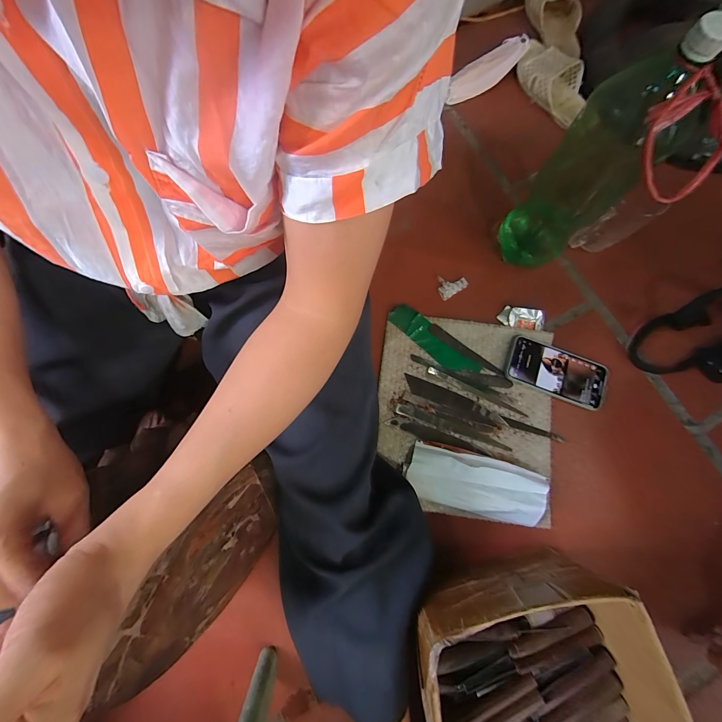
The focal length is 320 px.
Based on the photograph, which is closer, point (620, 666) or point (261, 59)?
point (261, 59)

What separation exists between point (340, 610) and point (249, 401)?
11.47 inches

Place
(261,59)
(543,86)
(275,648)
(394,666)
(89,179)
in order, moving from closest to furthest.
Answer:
(261,59) < (89,179) < (394,666) < (275,648) < (543,86)

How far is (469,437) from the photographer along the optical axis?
50.3 centimetres

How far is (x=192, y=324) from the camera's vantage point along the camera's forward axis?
35.4 cm

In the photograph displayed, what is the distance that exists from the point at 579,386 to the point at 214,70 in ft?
1.88

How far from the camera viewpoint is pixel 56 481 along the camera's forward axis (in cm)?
24.3

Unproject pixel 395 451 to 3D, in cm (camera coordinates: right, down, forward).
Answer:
(5.3, 13.9, 49.9)

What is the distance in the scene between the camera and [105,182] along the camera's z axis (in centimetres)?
21.9

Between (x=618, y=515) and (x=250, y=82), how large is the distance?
0.66 m

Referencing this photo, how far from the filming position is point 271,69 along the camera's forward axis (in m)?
0.14

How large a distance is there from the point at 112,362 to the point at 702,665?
2.669ft

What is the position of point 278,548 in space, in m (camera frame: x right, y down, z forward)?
(-0.118, 0.269, 0.466)

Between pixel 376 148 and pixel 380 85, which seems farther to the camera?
pixel 376 148

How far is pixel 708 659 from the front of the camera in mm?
415

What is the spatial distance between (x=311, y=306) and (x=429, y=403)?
0.33m

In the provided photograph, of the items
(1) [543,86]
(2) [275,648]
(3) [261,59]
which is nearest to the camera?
(3) [261,59]

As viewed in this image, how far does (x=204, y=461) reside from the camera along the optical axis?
0.21 meters

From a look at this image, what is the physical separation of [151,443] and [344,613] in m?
0.28

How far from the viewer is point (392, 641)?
36.1 centimetres

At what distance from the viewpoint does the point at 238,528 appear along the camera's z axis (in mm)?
357

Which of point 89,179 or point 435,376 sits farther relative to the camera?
point 435,376

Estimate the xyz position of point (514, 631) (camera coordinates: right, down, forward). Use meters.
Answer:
(0.188, 0.330, 0.397)
